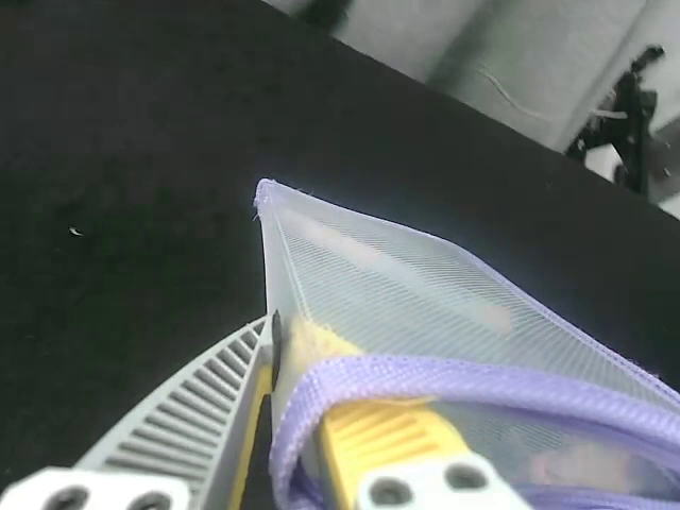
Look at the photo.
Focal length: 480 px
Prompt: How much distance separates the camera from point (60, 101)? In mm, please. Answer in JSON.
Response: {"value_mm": 329}

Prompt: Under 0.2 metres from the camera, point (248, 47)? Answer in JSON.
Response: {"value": false}

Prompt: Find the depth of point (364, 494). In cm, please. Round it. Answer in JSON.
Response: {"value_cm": 7}

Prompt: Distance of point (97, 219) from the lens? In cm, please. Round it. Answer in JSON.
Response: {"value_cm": 30}

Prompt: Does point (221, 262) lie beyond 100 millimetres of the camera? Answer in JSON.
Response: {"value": true}

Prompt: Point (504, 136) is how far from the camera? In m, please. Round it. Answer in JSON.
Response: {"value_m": 0.41}

